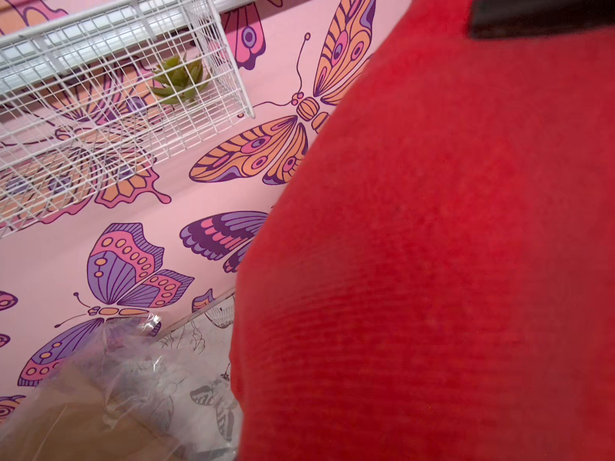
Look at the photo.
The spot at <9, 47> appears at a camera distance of 21.3 cm.
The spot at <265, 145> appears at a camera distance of 41.0 cm.
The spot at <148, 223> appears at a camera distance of 39.0 cm.
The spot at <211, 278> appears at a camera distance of 49.2 cm.
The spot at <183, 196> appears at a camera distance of 39.4 cm.
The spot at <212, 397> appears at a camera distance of 39.2 cm.
